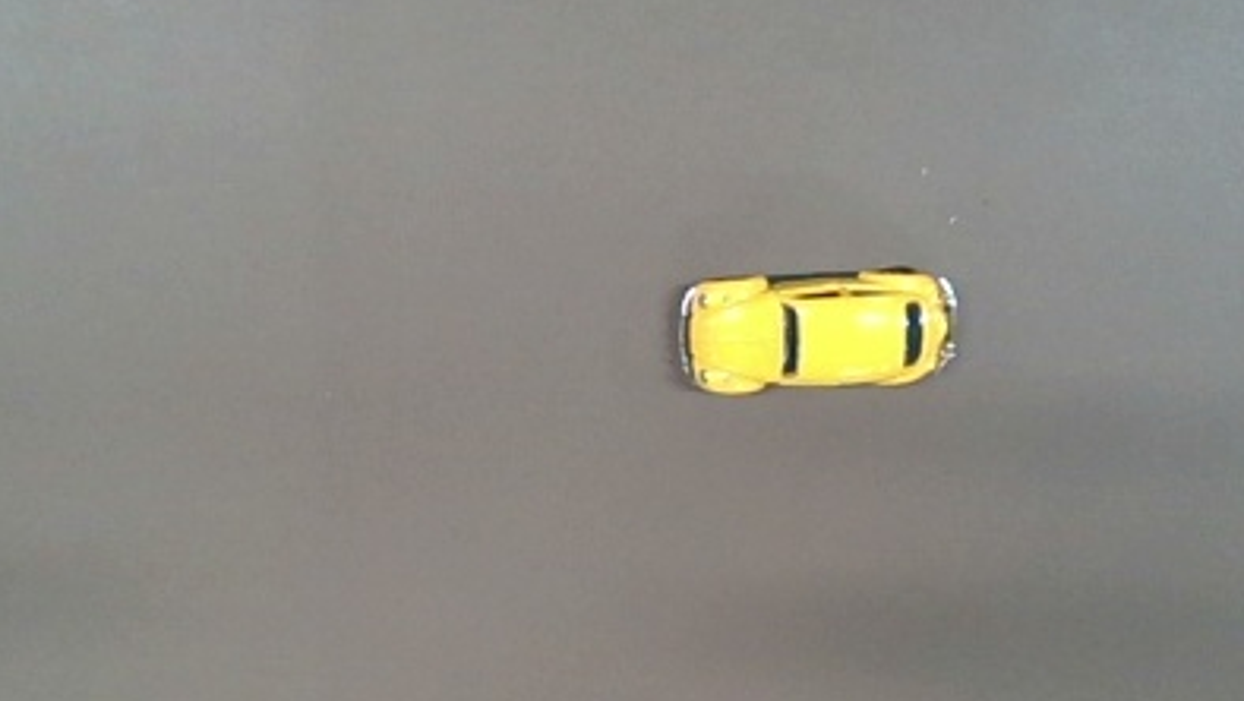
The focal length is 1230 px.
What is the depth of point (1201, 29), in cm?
49.0
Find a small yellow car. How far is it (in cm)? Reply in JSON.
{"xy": [800, 326], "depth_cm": 48.7}
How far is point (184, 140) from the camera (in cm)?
50.3
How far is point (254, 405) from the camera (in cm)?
53.2
